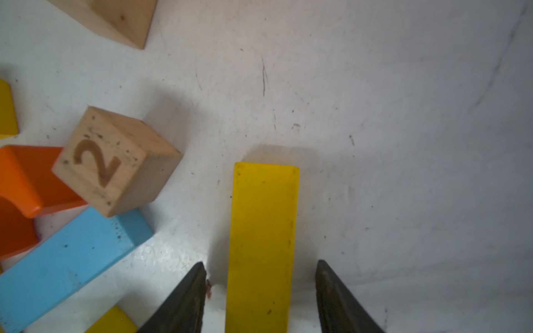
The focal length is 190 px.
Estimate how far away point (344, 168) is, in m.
0.095
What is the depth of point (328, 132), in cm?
9.5
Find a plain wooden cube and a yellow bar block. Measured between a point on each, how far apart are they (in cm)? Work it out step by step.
Plain wooden cube: pixel (117, 162), depth ≈ 7.2 cm
Yellow bar block: pixel (265, 184), depth ≈ 8.3 cm
Offset in the image plane ≈ 5.9 cm
Depth offset = 8.3 − 7.2 = 1.1 cm
Distance = √(offset in the image plane² + depth offset²) = √(5.9² + 1.1²) = 6.0 cm
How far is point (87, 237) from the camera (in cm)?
9.1
